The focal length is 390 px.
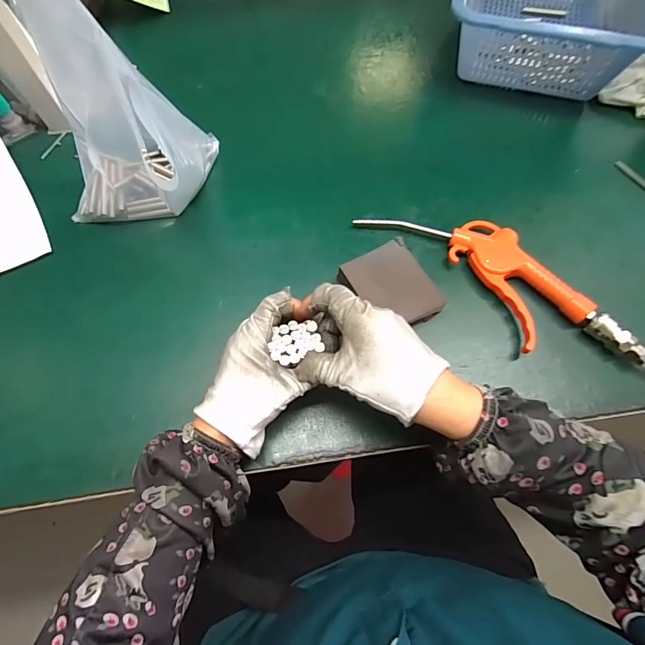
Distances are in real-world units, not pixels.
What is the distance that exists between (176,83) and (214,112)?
0.246 feet

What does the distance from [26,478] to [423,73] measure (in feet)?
2.116

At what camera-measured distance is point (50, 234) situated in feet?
1.352

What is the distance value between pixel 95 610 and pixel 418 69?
653 mm

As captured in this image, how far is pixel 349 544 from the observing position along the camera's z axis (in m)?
0.508

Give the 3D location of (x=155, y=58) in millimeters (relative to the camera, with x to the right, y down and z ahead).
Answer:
(-238, -374, 520)

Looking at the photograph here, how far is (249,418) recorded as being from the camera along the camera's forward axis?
0.295 metres

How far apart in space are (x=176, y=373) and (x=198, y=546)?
0.486 ft

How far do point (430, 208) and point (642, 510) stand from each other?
30.7 centimetres

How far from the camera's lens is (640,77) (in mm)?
493

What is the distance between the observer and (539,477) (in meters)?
0.263

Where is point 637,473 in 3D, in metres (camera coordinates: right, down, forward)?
(0.194, 0.092, 0.263)

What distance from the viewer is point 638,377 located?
364 millimetres

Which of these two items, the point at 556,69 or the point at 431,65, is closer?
the point at 556,69

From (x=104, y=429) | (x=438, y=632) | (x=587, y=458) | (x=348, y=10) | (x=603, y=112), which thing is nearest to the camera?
(x=438, y=632)

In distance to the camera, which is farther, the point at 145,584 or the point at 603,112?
the point at 603,112

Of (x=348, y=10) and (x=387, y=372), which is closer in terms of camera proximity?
(x=387, y=372)

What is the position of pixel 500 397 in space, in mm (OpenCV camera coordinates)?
(119, 50, 279)

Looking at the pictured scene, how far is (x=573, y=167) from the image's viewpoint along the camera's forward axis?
1.484ft

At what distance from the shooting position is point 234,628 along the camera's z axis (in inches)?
16.75

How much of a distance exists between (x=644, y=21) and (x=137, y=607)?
724mm

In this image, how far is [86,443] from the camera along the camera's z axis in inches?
13.63

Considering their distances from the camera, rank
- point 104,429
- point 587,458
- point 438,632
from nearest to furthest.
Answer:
point 438,632 → point 587,458 → point 104,429
